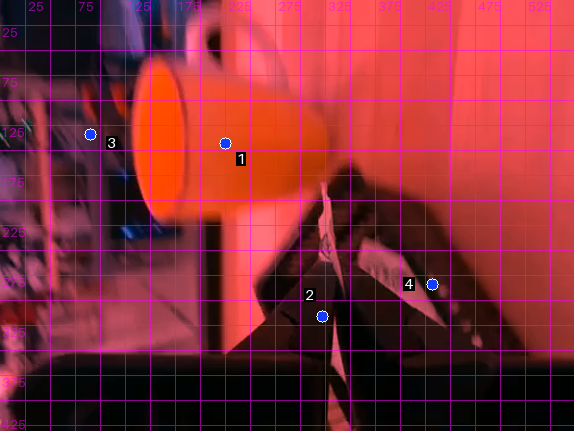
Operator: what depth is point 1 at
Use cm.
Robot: Seen from the camera, point 1 lies at a depth of 19.1 cm.
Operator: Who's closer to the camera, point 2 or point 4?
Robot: In the comparison between point 2 and point 4, the closer to the camera is point 2.
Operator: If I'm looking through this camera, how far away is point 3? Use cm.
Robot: Point 3 has a depth from the camera of 234.3 cm.
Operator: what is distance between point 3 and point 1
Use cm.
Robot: Point 3 and point 1 sit about 248.4 cm from each other.
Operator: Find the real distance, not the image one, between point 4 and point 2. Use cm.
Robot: Going straight from point 4 to point 2 covers 7.6 cm.
